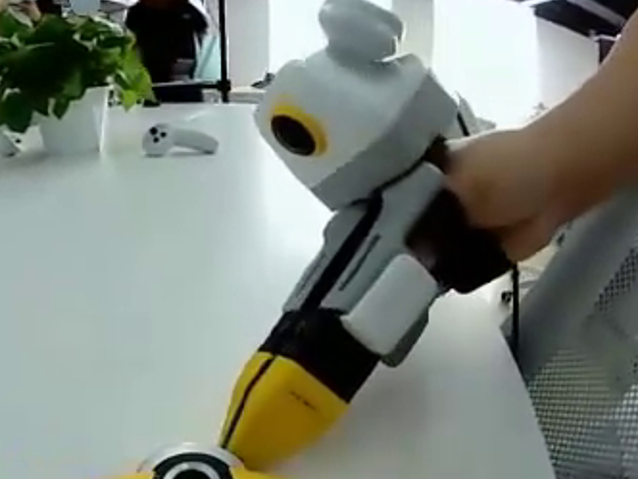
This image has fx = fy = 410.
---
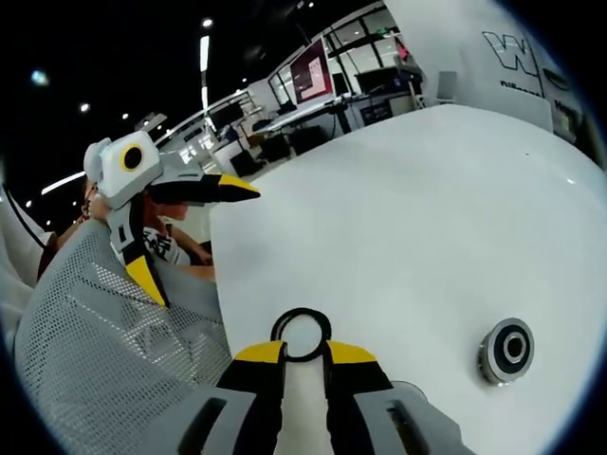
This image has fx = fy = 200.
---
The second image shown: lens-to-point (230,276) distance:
22.7 cm
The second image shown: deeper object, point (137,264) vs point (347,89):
Point (347,89)
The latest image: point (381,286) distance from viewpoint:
14.8 cm
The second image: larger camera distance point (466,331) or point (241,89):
Point (241,89)
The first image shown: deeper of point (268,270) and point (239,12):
Point (239,12)
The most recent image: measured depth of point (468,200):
17.2 cm
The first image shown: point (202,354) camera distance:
19.5 cm
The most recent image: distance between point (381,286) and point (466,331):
7.7 cm
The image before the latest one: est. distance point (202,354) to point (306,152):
11.2 cm
